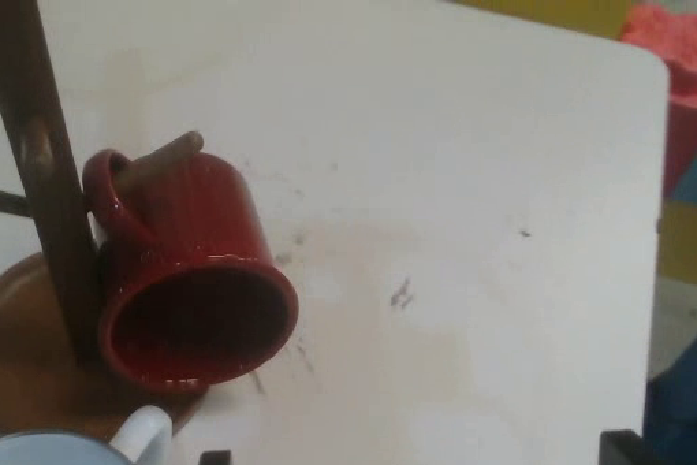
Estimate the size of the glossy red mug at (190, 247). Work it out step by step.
True size ≈ 11.9 cm
Edges: (182, 163), (205, 386)
Size in the image = √((205 − 182)² + (386 − 163)²) = 224 px
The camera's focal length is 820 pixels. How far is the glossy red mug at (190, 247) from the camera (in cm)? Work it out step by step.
Distance from the camera = focal length × true size ÷ size in the image = 820 × 11.9 ÷ 224 = 43.6 cm
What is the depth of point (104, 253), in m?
0.400
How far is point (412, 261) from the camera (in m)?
0.544
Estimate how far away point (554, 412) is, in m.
0.487
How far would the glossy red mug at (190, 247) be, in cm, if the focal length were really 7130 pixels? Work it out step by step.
Distance from the camera = focal length × true size ÷ size in the image = 7130 × 11.9 ÷ 224 = 378.8 cm
